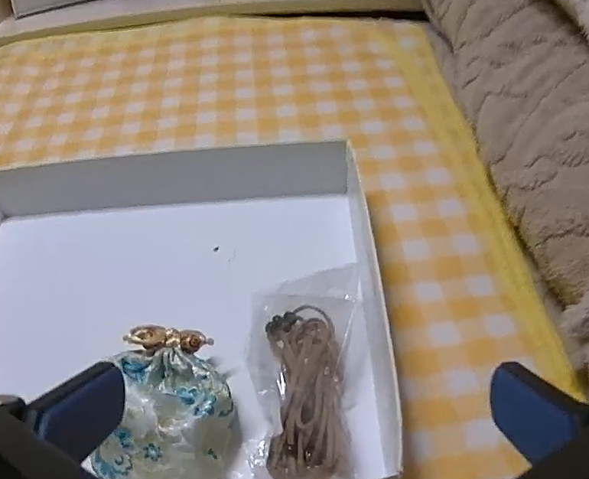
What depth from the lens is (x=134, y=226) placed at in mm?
443

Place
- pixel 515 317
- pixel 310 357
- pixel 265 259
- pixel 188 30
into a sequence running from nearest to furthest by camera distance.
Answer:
pixel 310 357 < pixel 515 317 < pixel 265 259 < pixel 188 30

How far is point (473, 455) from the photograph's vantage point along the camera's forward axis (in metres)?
0.290

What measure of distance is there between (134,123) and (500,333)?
39.7 centimetres

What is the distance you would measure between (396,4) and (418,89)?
0.666 feet

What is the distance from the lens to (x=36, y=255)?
42.5cm

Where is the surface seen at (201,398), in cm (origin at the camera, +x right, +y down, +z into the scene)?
(-4.8, 8.2, 28.3)

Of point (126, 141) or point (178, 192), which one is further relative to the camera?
point (126, 141)

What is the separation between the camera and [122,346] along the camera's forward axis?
0.357 meters

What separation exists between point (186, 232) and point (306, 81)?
24.2 centimetres

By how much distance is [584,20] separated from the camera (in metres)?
0.409

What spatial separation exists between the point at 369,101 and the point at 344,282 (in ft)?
0.816

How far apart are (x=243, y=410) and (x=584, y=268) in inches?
8.83

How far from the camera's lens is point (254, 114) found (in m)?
0.548

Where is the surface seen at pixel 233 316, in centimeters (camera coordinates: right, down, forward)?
(-4.0, 5.0, 37.1)

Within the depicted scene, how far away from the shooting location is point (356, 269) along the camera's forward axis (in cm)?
38.5

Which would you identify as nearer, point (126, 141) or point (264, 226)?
point (264, 226)

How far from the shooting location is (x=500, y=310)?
372 mm

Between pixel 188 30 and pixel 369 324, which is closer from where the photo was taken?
pixel 369 324

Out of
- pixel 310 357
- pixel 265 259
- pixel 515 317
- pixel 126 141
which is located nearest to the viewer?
pixel 310 357

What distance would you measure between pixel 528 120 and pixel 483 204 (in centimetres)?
7.8

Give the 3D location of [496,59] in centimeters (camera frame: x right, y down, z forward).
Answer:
(18.3, -16.4, 47.8)

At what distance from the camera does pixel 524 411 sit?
110 millimetres
